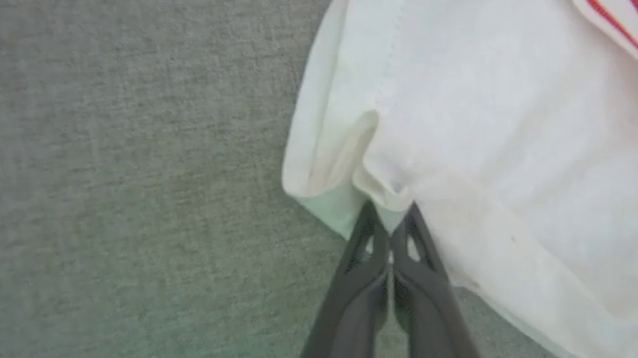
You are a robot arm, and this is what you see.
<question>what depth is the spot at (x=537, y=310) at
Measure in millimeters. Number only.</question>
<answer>101</answer>
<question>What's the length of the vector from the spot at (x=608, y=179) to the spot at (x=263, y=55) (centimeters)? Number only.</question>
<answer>10.2</answer>
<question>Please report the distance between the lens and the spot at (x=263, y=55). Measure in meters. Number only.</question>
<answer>0.103</answer>
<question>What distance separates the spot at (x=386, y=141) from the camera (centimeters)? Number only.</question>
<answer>9.8</answer>
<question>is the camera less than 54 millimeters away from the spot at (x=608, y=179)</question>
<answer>Nope</answer>
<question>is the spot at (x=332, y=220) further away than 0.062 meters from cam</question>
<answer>Yep</answer>
